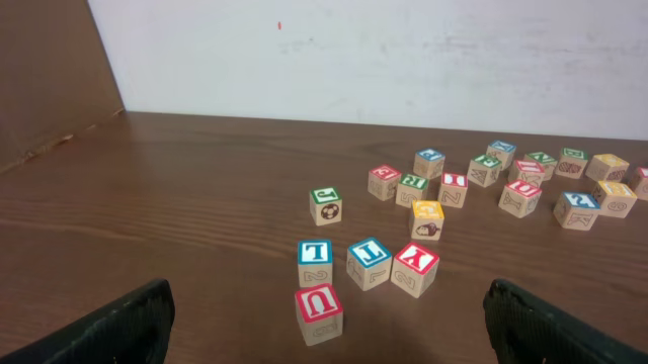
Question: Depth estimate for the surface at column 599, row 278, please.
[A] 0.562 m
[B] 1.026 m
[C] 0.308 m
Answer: [C] 0.308 m

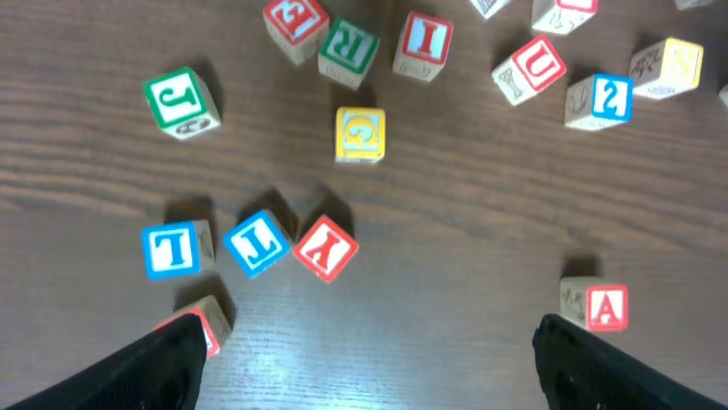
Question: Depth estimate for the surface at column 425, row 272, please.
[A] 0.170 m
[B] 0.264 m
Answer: [B] 0.264 m

